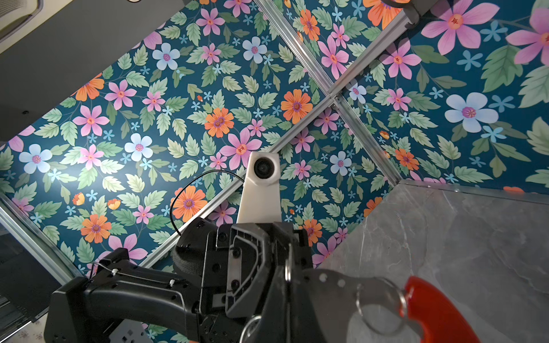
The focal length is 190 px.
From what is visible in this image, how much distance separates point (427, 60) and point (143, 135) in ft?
2.721

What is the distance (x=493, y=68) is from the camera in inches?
12.30

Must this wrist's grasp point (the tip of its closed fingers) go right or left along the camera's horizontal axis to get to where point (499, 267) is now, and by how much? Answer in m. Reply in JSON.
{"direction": "right", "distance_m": 0.347}

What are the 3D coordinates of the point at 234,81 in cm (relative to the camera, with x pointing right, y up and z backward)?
(-19.0, 28.5, -69.6)

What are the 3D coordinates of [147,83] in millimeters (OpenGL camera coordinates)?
(-484, 264, -661)

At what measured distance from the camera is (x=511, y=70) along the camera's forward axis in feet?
0.971

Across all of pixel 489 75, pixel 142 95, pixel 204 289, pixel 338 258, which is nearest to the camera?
pixel 204 289

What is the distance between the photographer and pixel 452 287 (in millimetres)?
340

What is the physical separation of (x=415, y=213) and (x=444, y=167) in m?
0.143

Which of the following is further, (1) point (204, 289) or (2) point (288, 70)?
(2) point (288, 70)

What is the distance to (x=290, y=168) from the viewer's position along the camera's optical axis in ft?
2.378

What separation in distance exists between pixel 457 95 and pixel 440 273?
0.329 meters

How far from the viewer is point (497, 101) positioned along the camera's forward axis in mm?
337

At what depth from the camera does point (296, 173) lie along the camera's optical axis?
0.728 metres

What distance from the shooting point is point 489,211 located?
394mm

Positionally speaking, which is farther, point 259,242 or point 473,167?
point 473,167

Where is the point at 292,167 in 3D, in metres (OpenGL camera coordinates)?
(0.018, -0.005, -0.725)

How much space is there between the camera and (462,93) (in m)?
0.374

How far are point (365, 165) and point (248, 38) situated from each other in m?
0.630

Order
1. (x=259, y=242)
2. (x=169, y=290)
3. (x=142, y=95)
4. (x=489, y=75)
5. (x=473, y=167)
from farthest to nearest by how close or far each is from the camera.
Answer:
1. (x=142, y=95)
2. (x=473, y=167)
3. (x=489, y=75)
4. (x=169, y=290)
5. (x=259, y=242)

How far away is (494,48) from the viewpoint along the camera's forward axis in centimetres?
29.5

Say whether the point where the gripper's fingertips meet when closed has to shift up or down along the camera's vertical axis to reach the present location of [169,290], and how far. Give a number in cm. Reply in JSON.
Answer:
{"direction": "down", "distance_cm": 9.7}

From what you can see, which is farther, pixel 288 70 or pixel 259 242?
pixel 288 70

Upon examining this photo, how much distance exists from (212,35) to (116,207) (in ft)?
2.133

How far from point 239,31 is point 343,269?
0.823 m

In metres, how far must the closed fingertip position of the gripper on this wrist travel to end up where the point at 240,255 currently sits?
0.079

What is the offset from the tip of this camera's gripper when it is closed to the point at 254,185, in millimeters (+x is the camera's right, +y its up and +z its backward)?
(-35, 30, -115)
